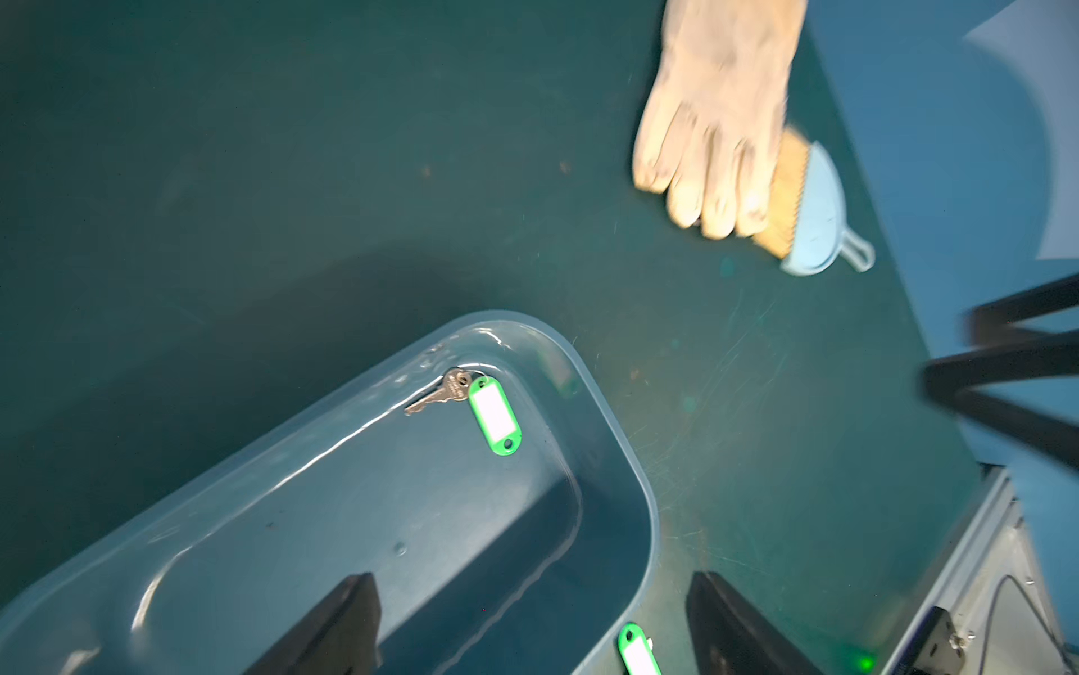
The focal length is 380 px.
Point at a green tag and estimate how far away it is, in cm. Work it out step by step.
Pixel: (489, 401)
Edge pixels: (477, 378), (512, 453)
Span in the image = sqrt((512 - 477)**2 + (453 - 378)**2) = 83 px
Physical span ~ 4.9 cm
Depth = focal length * physical span / span in the image = 380 * 4.9 / 83 = 22.4 cm
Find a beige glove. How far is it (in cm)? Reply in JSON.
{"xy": [706, 148], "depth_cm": 29.5}
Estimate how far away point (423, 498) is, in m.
0.21
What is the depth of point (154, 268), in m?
0.18
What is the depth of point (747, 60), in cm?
31.2
